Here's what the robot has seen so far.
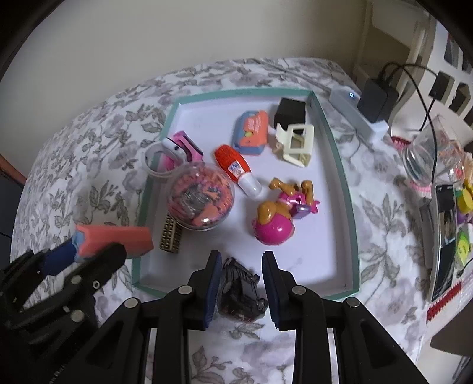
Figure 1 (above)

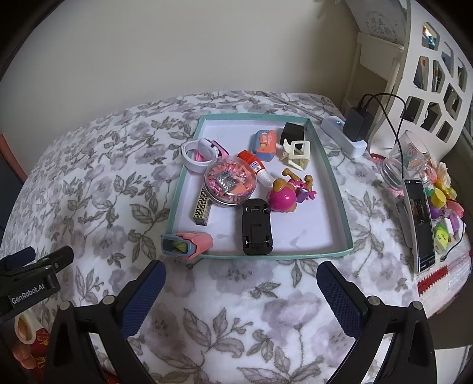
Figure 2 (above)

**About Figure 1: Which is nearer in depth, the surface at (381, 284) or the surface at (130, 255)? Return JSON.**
{"estimate": "surface at (130, 255)"}

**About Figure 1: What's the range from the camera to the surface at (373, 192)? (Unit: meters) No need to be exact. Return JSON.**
{"estimate_m": 0.19}

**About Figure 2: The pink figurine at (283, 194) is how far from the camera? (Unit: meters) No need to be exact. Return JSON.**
{"estimate_m": 0.22}

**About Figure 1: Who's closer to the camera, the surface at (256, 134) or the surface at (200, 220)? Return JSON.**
{"estimate": "surface at (200, 220)"}

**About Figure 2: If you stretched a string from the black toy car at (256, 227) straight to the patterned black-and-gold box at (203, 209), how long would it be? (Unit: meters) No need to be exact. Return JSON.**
{"estimate_m": 0.07}

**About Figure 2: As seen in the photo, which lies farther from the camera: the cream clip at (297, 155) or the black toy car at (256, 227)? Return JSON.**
{"estimate": "cream clip"}

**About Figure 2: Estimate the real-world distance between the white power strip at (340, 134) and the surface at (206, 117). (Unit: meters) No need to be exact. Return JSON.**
{"estimate_m": 0.28}

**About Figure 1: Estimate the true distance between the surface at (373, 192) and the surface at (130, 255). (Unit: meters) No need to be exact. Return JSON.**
{"estimate_m": 0.28}

